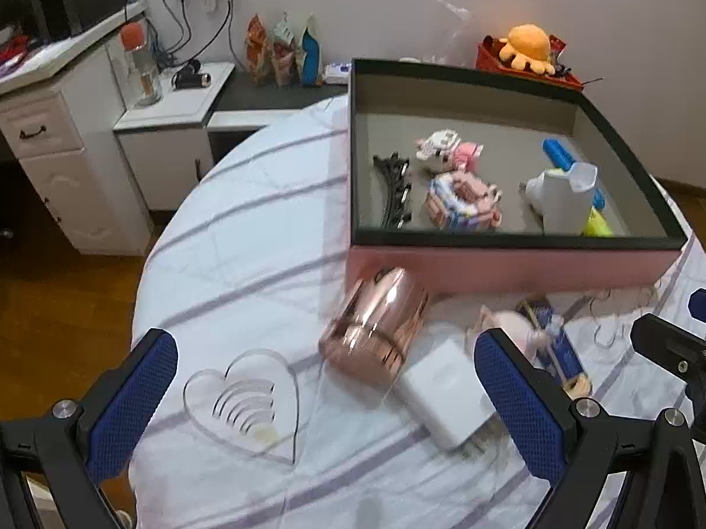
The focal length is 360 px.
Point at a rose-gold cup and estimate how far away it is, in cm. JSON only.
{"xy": [365, 343], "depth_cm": 16.6}
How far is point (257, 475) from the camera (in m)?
0.151
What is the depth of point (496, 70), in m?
0.923
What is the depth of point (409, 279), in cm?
19.0
